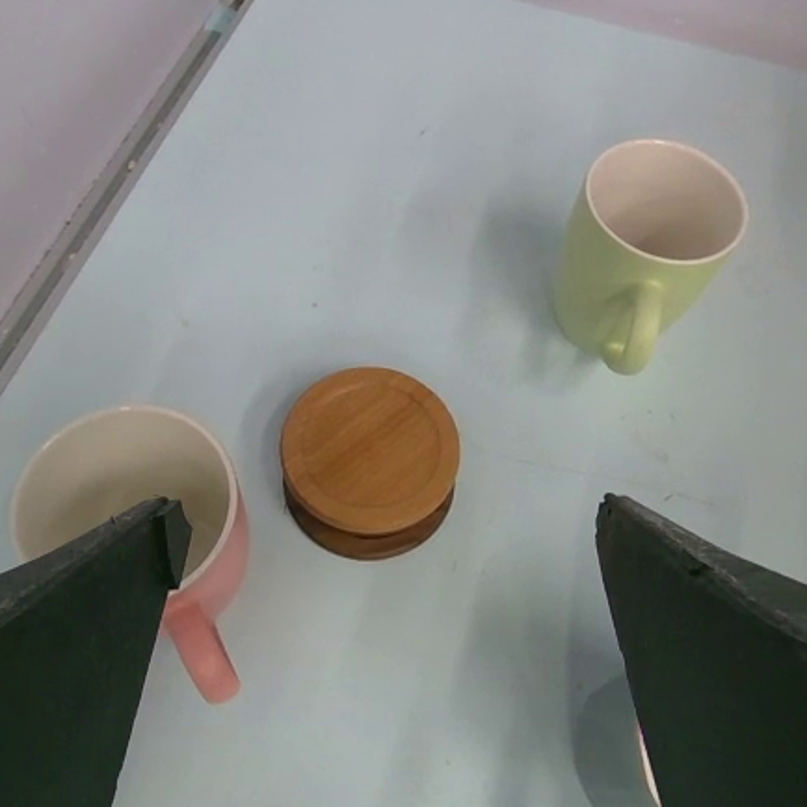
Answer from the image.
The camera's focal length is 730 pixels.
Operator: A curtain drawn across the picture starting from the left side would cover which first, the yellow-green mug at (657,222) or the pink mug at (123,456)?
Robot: The pink mug.
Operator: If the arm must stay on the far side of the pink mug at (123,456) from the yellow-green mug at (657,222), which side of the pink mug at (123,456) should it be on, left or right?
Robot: Left.
